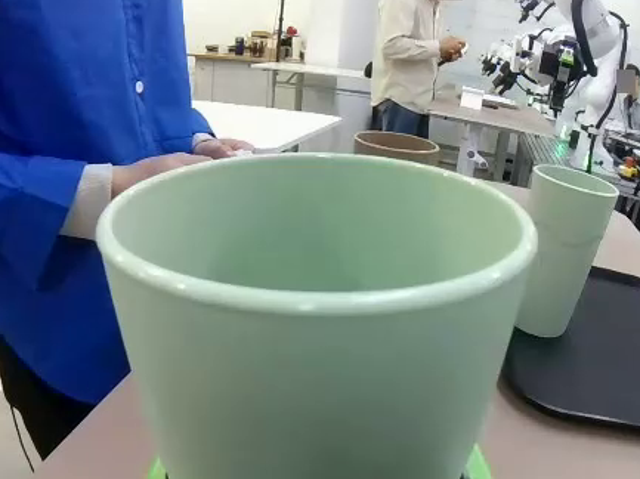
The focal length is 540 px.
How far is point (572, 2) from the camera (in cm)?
85.2
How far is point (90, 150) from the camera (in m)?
0.498
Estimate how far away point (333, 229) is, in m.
0.126
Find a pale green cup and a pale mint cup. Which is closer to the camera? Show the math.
Pale green cup: at (317, 308), depth ≈ 6.3 cm
Pale mint cup: at (572, 201), depth ≈ 44.1 cm
Compare the depths: 6.3 < 44.1
Closer to the camera: pale green cup
